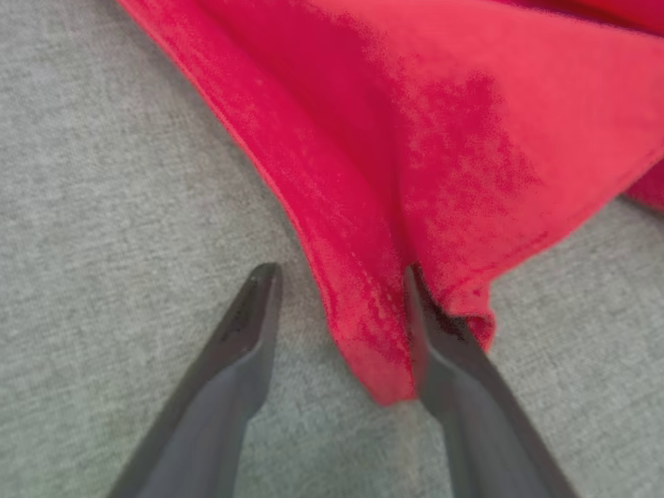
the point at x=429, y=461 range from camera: 88 mm
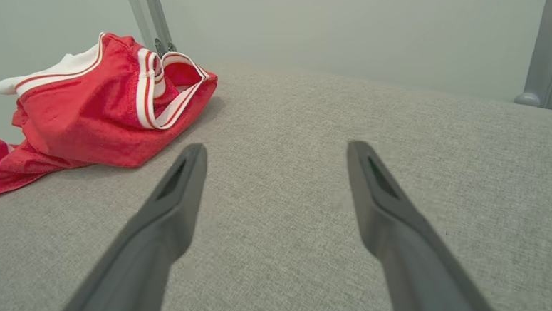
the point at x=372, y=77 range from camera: 751 mm
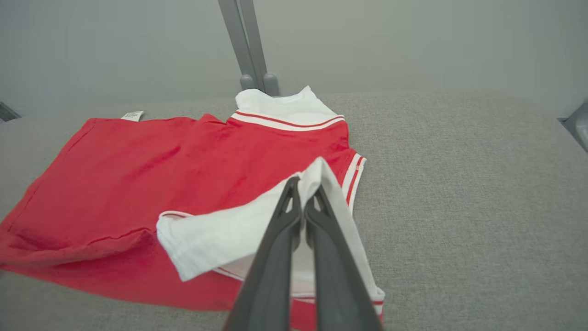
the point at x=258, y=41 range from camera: 563 mm
